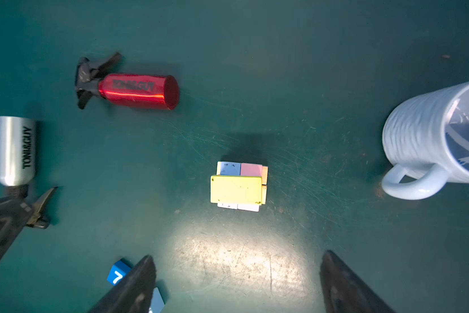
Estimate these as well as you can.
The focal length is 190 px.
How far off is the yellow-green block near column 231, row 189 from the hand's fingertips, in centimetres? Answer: 12.7 centimetres
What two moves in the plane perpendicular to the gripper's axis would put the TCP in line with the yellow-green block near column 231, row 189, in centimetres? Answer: right by 0.2 centimetres and down by 4.5 centimetres
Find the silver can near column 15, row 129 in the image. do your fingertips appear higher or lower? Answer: lower
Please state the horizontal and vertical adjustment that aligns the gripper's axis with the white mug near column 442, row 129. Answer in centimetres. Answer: right by 19.7 centimetres and up by 2.7 centimetres
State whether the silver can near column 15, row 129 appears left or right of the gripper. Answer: left
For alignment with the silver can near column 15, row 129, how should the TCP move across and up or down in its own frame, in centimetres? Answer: left by 36.8 centimetres and down by 2.3 centimetres
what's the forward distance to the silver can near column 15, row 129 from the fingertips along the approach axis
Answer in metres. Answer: 0.250 metres
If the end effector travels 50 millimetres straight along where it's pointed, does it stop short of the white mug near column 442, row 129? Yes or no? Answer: yes
